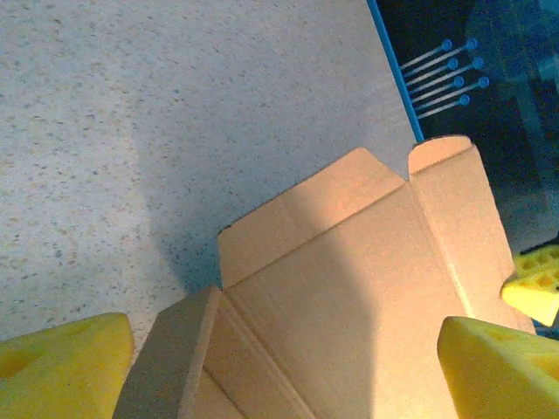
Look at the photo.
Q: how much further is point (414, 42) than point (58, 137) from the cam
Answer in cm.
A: 44.9 centimetres farther.
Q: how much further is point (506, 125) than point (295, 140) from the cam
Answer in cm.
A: 21.9 centimetres farther.
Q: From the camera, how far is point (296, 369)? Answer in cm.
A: It's 27.9 centimetres away.
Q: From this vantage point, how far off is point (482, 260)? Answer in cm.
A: Estimated at 26.6 centimetres.
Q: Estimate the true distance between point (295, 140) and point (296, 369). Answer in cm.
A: I get 25.7 centimetres.
